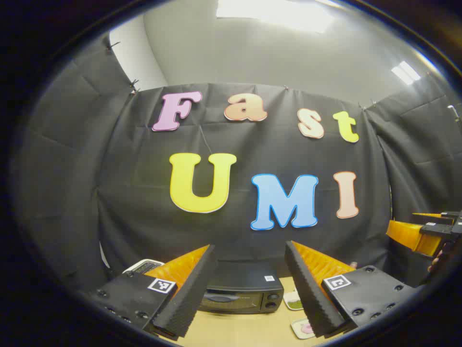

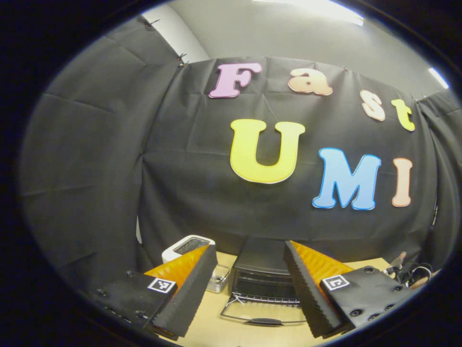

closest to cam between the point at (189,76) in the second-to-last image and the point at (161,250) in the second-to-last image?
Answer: point at (161,250) in the second-to-last image
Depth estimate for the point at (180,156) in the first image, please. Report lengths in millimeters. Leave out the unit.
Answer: 781
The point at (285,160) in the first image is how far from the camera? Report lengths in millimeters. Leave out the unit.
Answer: 774
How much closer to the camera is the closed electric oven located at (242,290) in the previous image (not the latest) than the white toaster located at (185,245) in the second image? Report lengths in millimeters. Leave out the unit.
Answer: 170
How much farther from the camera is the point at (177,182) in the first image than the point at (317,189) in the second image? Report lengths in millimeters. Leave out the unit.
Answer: 139
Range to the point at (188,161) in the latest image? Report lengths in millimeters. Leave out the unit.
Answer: 772
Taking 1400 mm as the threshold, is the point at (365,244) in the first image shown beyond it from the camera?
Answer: No.
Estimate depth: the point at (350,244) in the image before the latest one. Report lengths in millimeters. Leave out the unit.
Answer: 640
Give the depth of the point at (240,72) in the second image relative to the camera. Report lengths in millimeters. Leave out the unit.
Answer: 781
